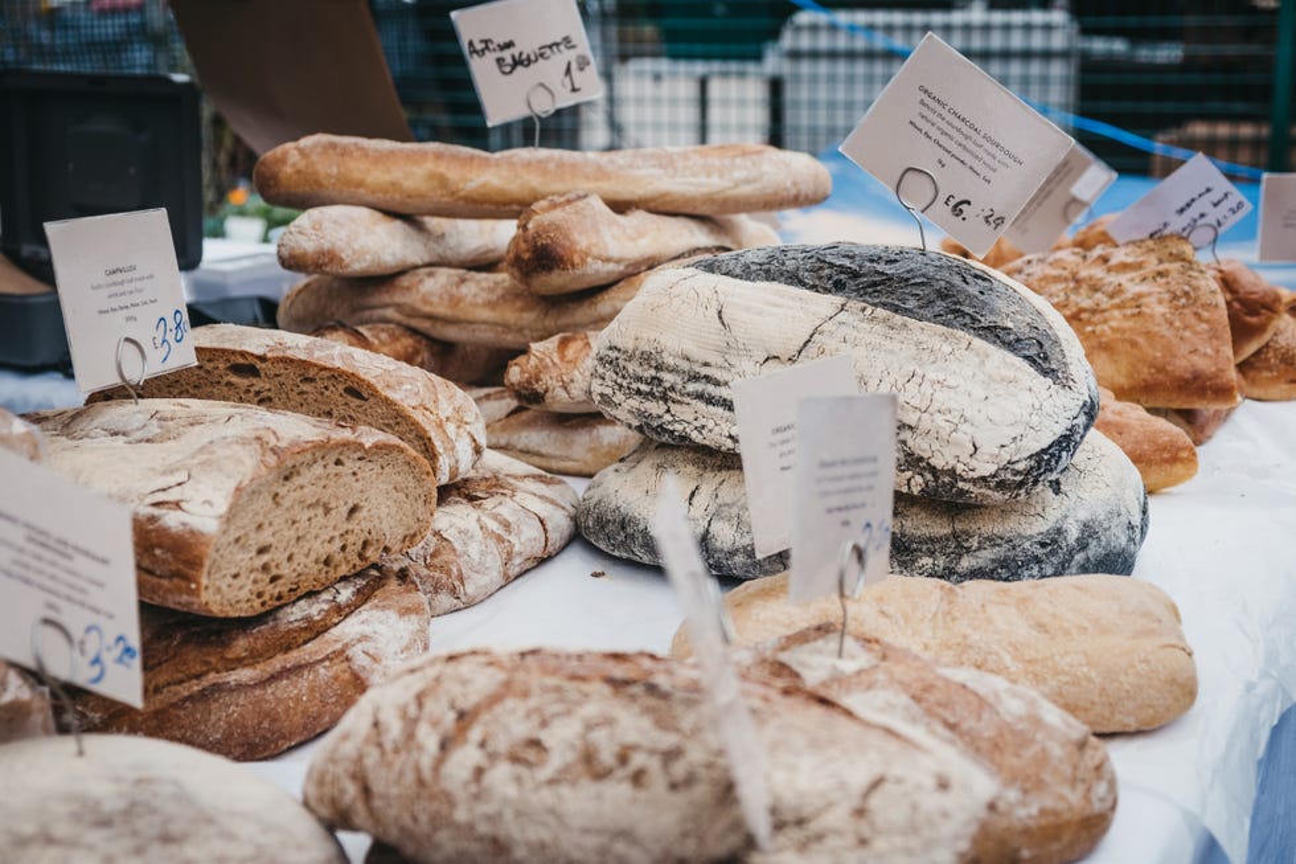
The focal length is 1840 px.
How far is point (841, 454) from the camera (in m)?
0.827
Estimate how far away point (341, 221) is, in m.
1.335
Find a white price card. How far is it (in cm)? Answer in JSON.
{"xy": [713, 659], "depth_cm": 72.5}
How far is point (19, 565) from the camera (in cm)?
79.6
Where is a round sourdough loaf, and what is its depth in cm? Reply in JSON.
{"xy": [918, 528], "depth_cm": 105.2}
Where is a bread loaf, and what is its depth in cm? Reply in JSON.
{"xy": [627, 768], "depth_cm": 73.6}
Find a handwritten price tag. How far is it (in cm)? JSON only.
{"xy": [121, 297], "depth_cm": 100.6}
